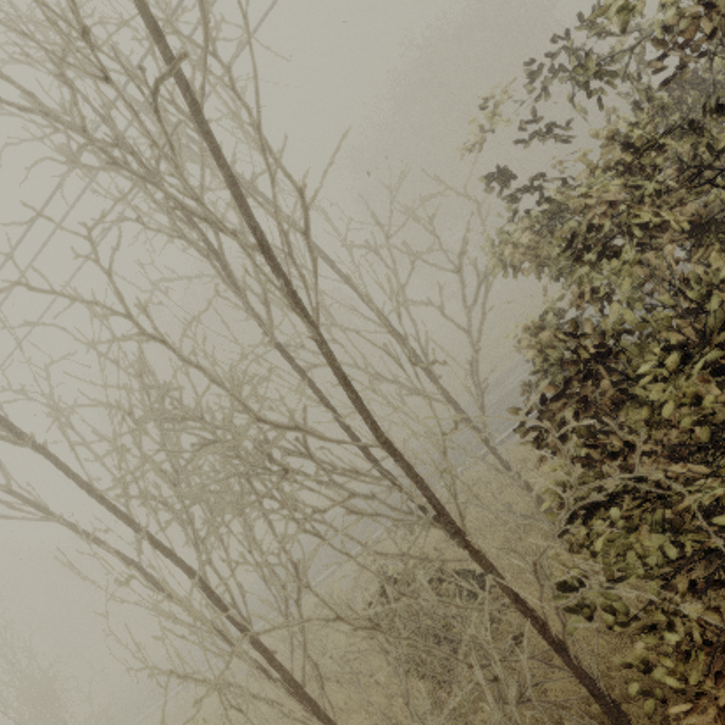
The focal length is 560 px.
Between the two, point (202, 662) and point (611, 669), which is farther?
point (202, 662)

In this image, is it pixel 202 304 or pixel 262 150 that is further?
pixel 202 304

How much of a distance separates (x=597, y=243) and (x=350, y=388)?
91.1 inches

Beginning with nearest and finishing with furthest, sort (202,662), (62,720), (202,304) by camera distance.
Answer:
(62,720), (202,662), (202,304)

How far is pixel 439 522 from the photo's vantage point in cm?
593

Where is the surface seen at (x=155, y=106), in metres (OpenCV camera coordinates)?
(-1.02, -1.22, 2.75)

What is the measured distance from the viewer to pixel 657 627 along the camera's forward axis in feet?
16.6

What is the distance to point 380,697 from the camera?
9522mm

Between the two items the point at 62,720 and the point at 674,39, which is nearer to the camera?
the point at 674,39

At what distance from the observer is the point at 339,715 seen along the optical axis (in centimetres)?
1017

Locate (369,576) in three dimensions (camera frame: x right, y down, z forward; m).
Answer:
(0.12, 5.69, 14.42)

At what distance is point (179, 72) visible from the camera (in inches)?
138

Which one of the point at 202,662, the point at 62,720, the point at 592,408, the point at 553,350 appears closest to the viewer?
the point at 592,408

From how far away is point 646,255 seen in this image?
476 centimetres

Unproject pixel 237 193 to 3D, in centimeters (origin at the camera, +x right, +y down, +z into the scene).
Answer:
(-85, -109, 377)

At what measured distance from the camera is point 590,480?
17.8 feet

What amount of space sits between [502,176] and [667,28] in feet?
8.51
